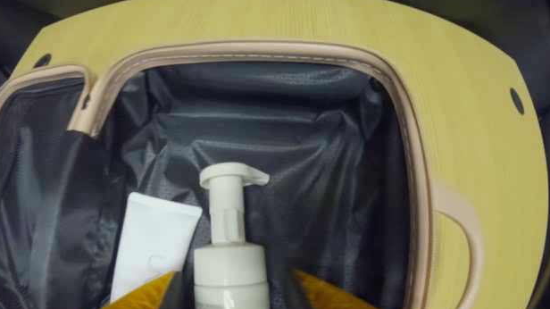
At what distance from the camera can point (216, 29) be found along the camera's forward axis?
0.262 metres

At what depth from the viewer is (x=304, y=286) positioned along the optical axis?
4.61 inches

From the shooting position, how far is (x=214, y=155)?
0.203 m

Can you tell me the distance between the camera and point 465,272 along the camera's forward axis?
177 mm

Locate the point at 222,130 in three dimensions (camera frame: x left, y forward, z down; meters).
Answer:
(0.038, 0.211, -0.020)

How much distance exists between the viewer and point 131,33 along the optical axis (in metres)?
0.280

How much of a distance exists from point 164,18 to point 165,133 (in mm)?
176

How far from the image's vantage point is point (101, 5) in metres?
0.328

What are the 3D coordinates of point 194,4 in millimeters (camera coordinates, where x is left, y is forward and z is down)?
(83, 284, -194)

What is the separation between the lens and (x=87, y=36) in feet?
0.963

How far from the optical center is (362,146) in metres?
0.201

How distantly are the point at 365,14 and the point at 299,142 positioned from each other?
17.9 cm

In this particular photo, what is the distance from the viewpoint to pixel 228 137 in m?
0.209

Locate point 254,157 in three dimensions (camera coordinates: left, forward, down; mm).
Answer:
(14, 201, 2)
